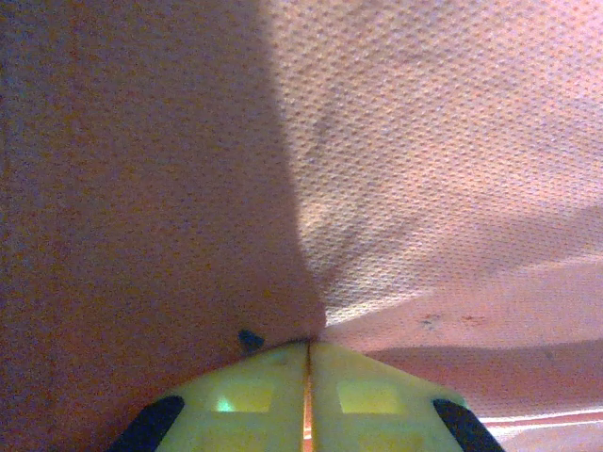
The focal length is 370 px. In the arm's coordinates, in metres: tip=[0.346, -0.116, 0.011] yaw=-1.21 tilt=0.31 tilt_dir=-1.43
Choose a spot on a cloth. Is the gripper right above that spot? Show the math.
Cloth: at (424, 141)
Where the gripper would land: (298, 339)
Gap right in the image ≈ 0.028 m
Gap up in the image ≈ 0.054 m
Image right, in the arm's axes = (cos(yaw), sin(yaw)) = (cos(-1.21), sin(-1.21)) = (0.353, -0.936)
Image up, in the arm's axes = (-sin(yaw), cos(yaw)) = (0.936, 0.353)
Move = gap right * image right + gap up * image up = 0.028 * (0.353, -0.936) + 0.054 * (0.936, 0.353) = (0.060, -0.007) m
Goal = tip + move = (0.346, -0.116) + (0.060, -0.007) = (0.406, -0.123) m
Length of the move = sqrt(0.060^2 + (-0.007)^2) = 0.060 m
Lined up (within 0.02 m)? 0.060 >= 0.02, so no
